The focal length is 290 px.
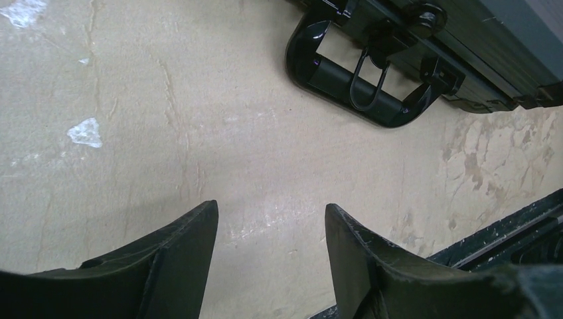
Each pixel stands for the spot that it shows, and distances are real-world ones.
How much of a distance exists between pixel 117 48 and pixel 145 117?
1.73 inches

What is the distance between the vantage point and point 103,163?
17.1cm

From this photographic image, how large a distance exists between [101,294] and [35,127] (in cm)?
15.2

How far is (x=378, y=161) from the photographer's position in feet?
0.881

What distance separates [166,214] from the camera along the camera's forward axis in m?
0.188

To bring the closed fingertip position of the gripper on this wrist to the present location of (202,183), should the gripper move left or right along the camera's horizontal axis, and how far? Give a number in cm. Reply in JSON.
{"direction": "left", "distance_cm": 5.0}

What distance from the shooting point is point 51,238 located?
16.2 centimetres

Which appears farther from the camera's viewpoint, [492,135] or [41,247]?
[492,135]

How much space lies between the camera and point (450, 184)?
1.046 feet

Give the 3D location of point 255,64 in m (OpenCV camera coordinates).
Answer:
(-0.022, -0.071, 0.211)

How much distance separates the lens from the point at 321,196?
0.242 metres

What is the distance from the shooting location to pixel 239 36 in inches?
8.06

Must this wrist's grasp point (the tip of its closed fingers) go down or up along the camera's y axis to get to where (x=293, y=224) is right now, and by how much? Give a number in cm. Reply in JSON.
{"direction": "down", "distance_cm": 2.7}

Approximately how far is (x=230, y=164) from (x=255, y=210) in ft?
0.131

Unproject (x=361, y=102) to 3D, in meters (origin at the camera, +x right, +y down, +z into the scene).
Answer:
(0.062, -0.047, 0.231)

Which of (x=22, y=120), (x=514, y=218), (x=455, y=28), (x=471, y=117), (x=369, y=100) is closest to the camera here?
(x=22, y=120)

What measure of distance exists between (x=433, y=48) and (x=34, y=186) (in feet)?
0.916

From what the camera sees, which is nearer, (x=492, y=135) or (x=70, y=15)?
(x=70, y=15)

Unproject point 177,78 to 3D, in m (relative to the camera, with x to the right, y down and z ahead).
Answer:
(-0.071, -0.054, 0.187)

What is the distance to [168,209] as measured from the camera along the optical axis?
18.9 cm

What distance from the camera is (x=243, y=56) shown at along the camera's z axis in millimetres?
207

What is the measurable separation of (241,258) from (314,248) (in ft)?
0.210

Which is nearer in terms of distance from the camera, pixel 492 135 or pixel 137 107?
pixel 137 107

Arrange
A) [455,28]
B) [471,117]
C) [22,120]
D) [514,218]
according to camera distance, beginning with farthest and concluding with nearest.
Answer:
1. [514,218]
2. [471,117]
3. [455,28]
4. [22,120]

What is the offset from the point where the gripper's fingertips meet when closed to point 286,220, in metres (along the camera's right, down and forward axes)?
(0.008, 0.023, 0.080)

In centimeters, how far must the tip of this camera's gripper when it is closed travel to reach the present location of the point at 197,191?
7.2

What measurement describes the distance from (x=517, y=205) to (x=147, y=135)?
1.500 feet
